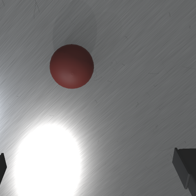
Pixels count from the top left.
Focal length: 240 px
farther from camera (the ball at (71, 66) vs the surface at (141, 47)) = The surface at (141, 47).
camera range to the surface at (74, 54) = 19.5 centimetres.
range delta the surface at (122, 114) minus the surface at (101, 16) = 4.8 centimetres.
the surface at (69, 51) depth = 19.6 centimetres.
